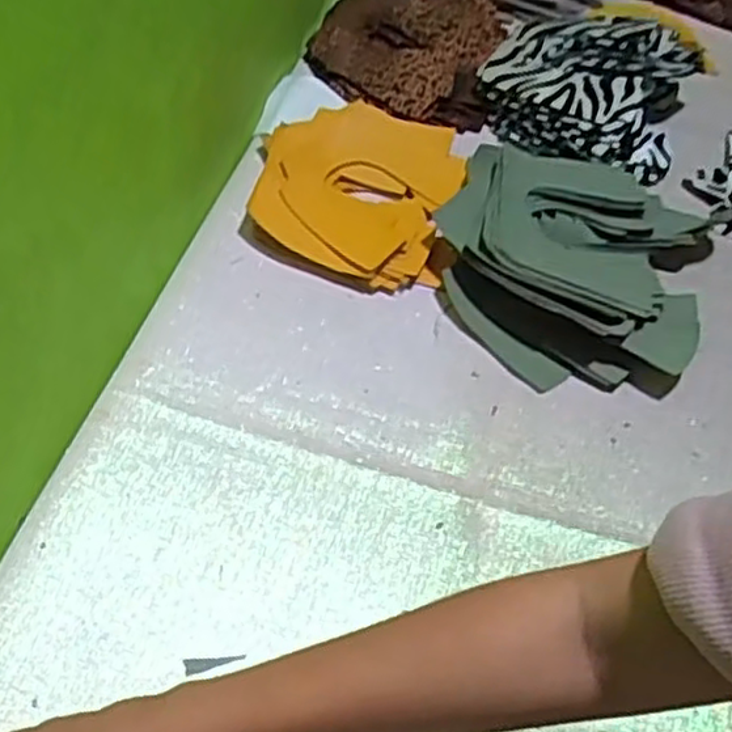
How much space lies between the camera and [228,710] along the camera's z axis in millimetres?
387

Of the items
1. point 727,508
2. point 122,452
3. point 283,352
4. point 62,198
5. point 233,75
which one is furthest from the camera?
point 233,75

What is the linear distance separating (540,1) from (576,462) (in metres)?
0.510

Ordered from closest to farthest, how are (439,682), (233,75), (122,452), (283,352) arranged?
(439,682), (122,452), (283,352), (233,75)

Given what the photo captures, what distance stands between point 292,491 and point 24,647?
193mm

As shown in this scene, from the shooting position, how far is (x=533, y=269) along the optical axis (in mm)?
638

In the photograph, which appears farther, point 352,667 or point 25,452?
point 25,452

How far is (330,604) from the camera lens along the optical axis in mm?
534

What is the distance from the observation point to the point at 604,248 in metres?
0.681

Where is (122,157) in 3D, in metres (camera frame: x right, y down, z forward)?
(-0.159, -0.134, 0.564)

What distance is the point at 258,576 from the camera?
1.778ft

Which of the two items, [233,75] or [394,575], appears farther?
[233,75]

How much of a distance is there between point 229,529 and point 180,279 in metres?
0.205

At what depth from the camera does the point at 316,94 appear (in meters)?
0.793

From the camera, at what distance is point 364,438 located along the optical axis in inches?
23.85

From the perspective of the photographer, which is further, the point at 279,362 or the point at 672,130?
the point at 672,130

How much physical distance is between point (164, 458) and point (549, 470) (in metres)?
0.263

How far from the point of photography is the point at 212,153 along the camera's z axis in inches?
26.52

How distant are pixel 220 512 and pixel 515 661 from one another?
25.6cm

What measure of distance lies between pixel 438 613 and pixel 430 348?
0.954 ft

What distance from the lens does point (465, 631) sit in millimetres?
375

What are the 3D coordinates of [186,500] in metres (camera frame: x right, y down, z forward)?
(-0.120, 0.090, 0.566)

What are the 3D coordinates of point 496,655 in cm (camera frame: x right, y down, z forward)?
(5.5, 12.3, 36.7)
